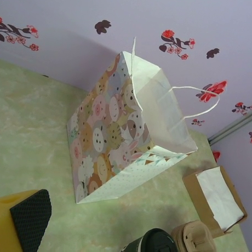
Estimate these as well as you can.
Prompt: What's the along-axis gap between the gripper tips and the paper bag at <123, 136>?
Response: approximately 24.1 cm

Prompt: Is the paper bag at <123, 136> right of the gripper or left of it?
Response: left

